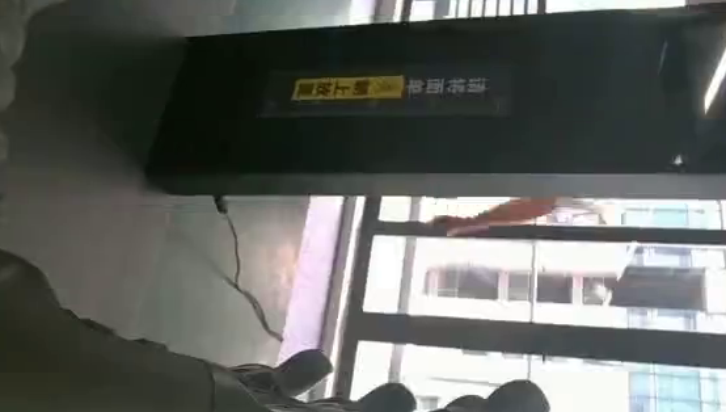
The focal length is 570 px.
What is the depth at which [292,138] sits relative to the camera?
0.452m

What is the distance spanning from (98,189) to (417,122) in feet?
0.780

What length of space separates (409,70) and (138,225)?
0.252m

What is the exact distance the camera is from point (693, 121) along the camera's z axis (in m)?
0.371

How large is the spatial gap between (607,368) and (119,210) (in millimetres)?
2610

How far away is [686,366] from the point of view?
243.3 cm

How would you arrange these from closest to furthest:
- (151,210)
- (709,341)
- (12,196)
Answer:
(12,196) → (151,210) → (709,341)

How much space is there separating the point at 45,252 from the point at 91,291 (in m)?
0.054

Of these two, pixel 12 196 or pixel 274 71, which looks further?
pixel 274 71

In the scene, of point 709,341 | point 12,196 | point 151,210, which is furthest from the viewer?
point 709,341

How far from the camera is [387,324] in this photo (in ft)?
9.747

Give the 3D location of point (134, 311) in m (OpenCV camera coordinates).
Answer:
(-0.188, 0.087, 0.471)

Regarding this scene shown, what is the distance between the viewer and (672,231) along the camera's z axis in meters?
2.836

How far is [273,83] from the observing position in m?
0.482

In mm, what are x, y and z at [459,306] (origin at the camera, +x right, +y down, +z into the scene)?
(519, 540, 2995)

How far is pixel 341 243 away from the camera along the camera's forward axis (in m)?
2.985

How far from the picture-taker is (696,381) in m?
2.401

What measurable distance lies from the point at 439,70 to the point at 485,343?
253.4cm

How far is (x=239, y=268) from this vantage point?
662 millimetres

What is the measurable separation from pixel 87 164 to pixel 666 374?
2702 millimetres

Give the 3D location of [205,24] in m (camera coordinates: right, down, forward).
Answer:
(-0.149, -0.172, 0.563)

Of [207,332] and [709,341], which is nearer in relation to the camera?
[207,332]
